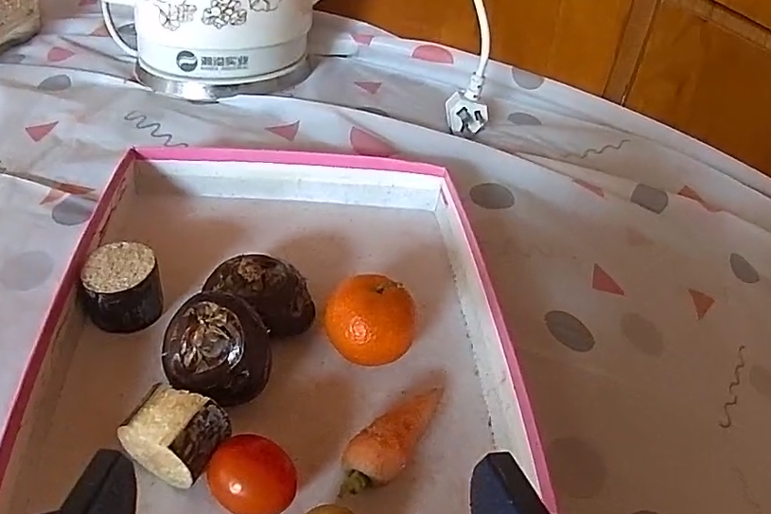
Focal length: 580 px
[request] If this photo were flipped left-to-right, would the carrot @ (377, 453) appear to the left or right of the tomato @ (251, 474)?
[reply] left
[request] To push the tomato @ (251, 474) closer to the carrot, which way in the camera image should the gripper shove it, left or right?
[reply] right
